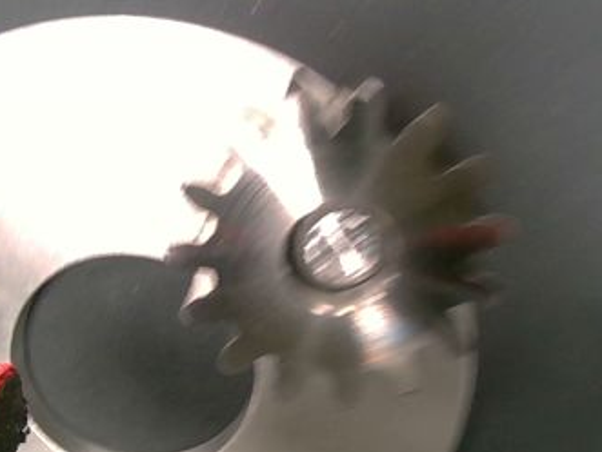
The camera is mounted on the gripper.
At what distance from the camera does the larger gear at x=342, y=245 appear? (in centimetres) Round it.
roughly 10 cm
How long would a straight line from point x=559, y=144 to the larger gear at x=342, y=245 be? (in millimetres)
roughly 57 mm
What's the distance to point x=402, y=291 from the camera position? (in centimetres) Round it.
roughly 10 cm
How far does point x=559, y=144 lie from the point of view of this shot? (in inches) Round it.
roughly 5 in
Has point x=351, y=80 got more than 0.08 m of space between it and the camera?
yes
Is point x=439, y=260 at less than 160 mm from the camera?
yes
